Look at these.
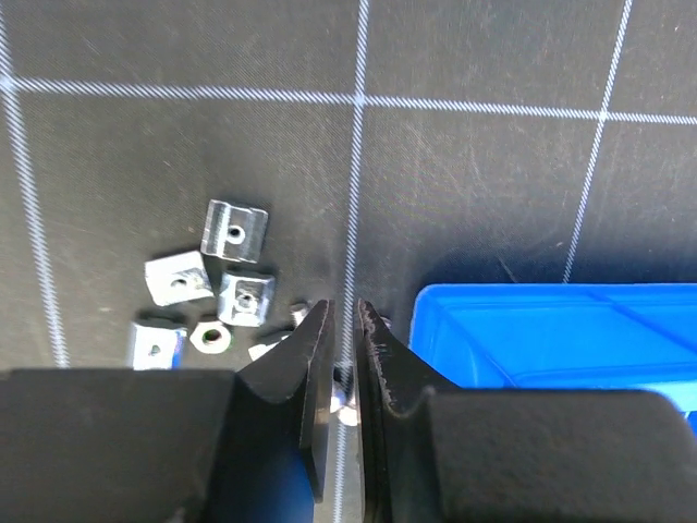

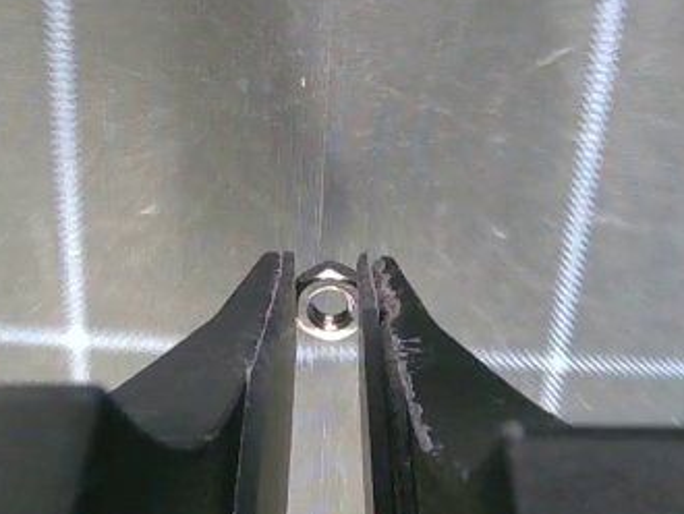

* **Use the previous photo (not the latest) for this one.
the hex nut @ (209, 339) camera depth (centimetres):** 16.6
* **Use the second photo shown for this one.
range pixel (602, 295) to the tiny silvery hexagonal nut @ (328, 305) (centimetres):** 6.5
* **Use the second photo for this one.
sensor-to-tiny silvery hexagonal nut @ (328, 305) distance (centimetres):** 15.4
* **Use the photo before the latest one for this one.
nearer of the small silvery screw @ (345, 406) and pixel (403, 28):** pixel (403, 28)
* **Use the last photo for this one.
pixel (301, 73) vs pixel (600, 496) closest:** pixel (600, 496)
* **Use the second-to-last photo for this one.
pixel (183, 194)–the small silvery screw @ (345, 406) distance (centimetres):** 11.1
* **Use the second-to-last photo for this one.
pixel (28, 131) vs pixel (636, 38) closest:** pixel (28, 131)
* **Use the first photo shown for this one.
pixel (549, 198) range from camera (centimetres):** 18.2
